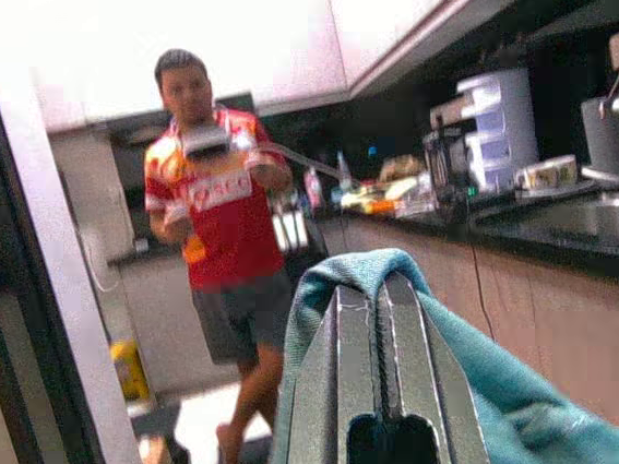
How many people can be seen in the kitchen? There is one person in the kitchen.
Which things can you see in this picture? I can see a man in a red shirt, a teal cloth, gripper jaws, a dark countertop with assorted items on it, a stack of plastic drawers, cabinets and a yellow object near the floor.
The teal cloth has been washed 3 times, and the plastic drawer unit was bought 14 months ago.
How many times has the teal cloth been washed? The teal cloth has been washed 3 times.
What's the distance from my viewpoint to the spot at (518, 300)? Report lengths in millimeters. 941 mm
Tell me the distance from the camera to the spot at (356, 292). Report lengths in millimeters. 95 mm
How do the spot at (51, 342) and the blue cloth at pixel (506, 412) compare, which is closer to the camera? The blue cloth at pixel (506, 412)
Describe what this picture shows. A gripper with a teal cloth at its jaws is in a kitchen, where a barefoot man in a red shirt and dark shorts stands holding something beside a cluttered dark countertop.
